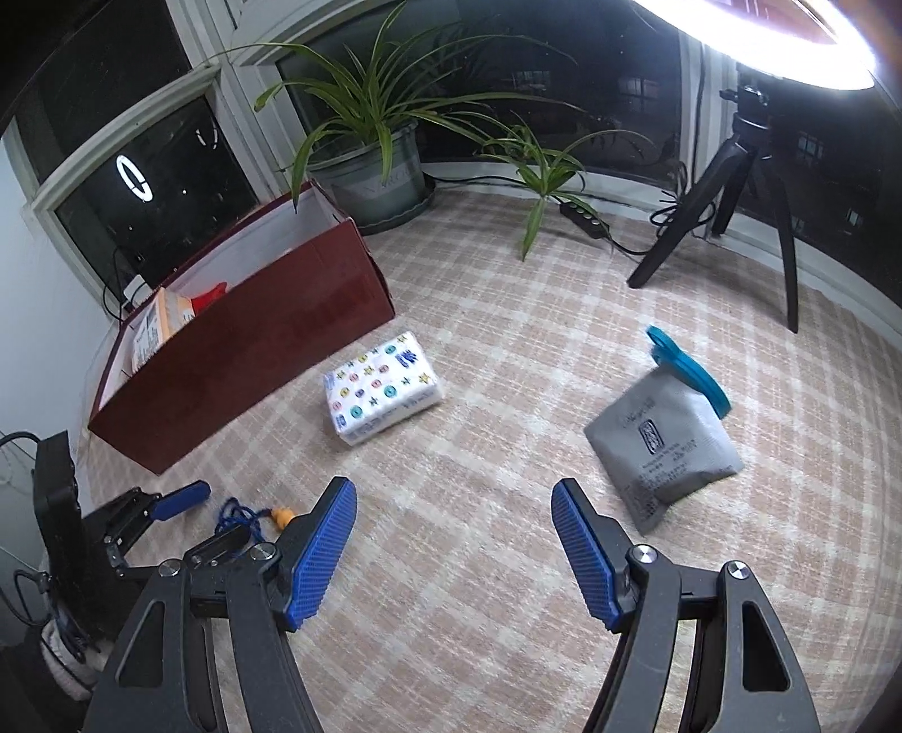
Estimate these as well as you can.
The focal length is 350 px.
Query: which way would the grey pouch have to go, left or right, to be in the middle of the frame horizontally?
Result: Left
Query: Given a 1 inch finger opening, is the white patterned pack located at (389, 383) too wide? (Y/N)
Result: Y
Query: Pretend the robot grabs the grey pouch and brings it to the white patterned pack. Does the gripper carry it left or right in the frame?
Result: Left
